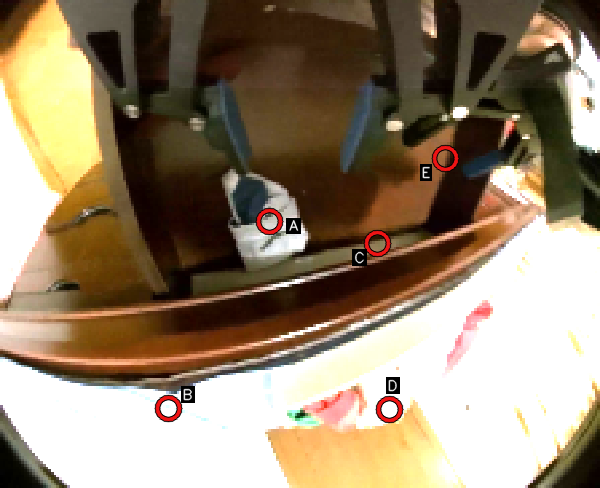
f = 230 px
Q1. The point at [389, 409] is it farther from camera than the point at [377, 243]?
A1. no

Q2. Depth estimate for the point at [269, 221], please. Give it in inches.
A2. 8

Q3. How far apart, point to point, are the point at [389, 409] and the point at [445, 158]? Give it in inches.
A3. 13

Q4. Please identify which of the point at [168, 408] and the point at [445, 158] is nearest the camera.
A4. point at [168, 408]

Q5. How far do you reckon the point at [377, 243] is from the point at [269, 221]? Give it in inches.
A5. 7

